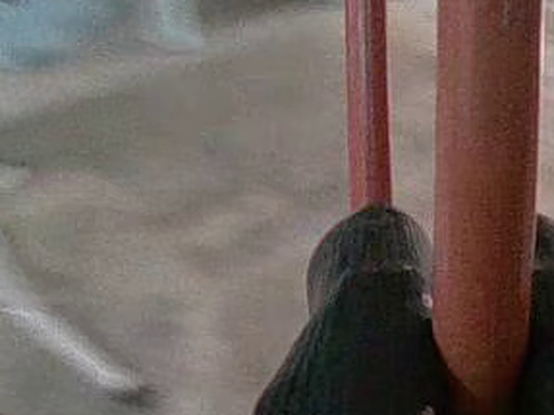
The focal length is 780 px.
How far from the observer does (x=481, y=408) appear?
63 millimetres

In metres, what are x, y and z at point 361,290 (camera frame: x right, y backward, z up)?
(0.008, -0.070, -0.007)

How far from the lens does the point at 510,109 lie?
0.059 metres

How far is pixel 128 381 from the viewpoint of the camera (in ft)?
3.272

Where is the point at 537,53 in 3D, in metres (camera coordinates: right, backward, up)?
(0.020, -0.059, 0.012)

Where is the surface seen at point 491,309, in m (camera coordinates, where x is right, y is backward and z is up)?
(0.017, -0.061, -0.008)

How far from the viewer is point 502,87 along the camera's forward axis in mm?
59

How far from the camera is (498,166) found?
59 mm

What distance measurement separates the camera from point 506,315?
0.203 feet

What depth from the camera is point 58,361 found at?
42.29 inches

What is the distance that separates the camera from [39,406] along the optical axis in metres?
1.021

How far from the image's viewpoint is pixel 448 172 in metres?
0.061
